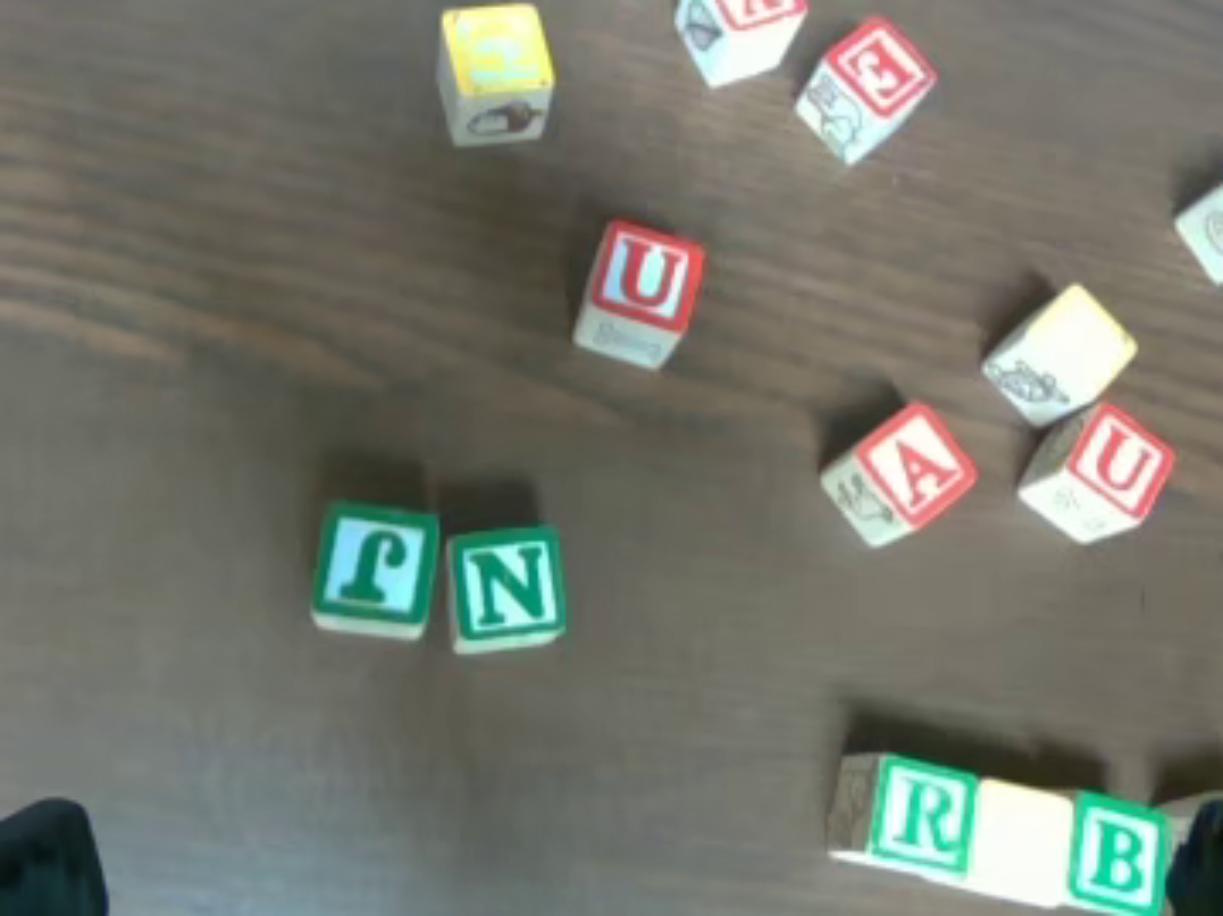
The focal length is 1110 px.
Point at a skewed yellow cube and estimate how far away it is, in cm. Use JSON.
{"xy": [495, 59], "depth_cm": 33.9}
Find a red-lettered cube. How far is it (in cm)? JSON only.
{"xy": [904, 471], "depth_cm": 33.1}
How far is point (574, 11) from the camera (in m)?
0.39
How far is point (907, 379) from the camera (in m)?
0.37
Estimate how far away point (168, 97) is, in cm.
34.6
